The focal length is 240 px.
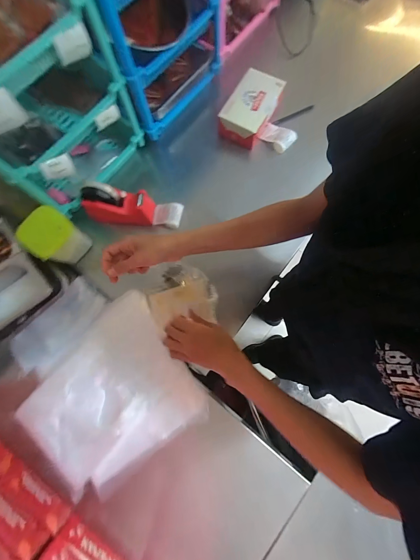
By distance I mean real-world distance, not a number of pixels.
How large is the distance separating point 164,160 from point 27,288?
47.4 centimetres

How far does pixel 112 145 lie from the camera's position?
0.68 m

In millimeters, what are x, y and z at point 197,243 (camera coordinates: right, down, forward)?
(-19, -58, 387)

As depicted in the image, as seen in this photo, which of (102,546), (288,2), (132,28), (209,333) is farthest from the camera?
(288,2)

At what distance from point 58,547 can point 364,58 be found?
1.60 meters

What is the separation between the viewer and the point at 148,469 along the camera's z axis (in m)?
0.59

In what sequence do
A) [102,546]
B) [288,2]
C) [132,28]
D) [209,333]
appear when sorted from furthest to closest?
[288,2], [132,28], [102,546], [209,333]

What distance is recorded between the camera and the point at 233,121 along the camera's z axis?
0.62 m

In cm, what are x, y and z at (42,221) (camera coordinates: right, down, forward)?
(-35.3, -12.2, 52.9)

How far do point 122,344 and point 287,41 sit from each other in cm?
102.1

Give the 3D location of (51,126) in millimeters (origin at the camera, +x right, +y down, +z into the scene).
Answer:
(-324, -316, 513)

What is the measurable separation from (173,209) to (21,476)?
648 millimetres

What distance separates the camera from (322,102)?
0.93 m

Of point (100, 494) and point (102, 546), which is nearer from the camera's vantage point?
point (102, 546)

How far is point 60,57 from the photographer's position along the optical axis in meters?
0.39

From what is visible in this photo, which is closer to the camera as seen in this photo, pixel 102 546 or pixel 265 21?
pixel 102 546

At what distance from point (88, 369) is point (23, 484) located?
0.813 feet

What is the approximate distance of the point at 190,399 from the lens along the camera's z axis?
54.1cm

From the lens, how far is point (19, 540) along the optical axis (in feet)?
1.37

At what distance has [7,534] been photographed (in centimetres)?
41.5

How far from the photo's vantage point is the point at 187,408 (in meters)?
0.53

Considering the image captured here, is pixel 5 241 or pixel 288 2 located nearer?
pixel 5 241

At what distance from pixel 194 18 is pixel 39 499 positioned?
39.88 inches
